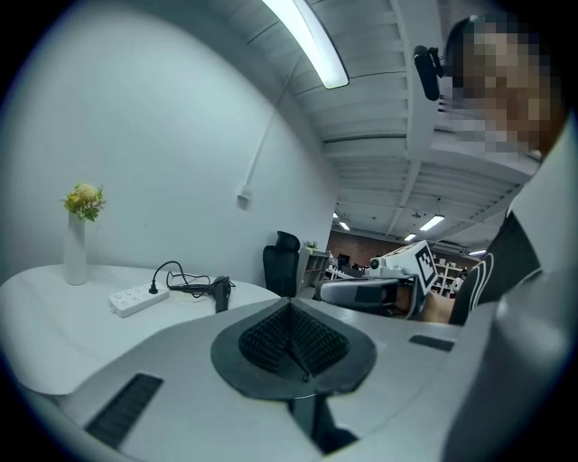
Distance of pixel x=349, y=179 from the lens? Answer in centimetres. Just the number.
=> 256.2
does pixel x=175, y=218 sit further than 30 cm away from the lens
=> yep
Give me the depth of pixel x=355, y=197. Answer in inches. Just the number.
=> 126.3
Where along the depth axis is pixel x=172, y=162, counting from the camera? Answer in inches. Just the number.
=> 21.3
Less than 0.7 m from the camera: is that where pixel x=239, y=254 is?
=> nope
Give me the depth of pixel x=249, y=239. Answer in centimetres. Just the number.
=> 105.6
